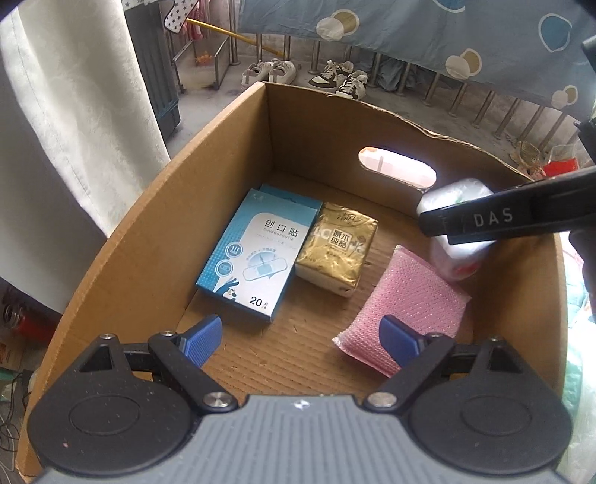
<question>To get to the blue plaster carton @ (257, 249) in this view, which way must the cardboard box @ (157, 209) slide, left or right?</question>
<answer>Right</answer>
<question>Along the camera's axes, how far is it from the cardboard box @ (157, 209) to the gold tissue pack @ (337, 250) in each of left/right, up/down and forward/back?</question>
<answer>12.3 centimetres to the right, then 2.6 centimetres down, then 7.9 centimetres forward</answer>
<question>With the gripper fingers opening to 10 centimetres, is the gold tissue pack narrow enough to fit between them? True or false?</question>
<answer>True</answer>
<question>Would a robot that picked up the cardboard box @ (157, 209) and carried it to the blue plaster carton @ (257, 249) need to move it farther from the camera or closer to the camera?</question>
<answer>Farther</answer>
